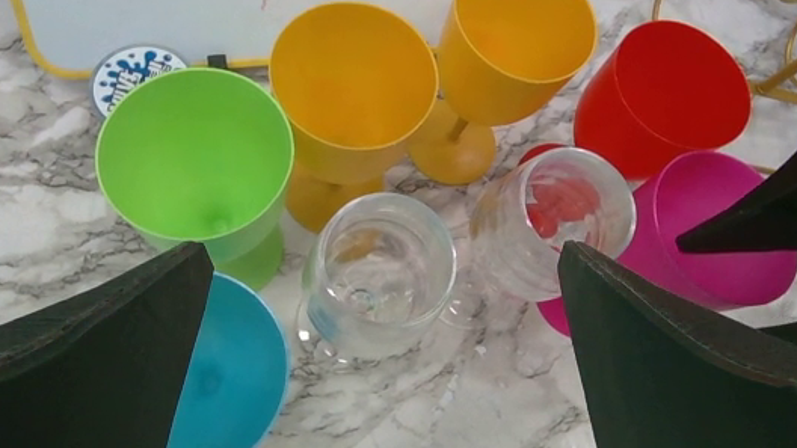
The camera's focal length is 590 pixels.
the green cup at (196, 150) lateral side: Left.
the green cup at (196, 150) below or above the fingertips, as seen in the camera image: Above.
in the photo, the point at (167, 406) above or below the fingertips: Below.
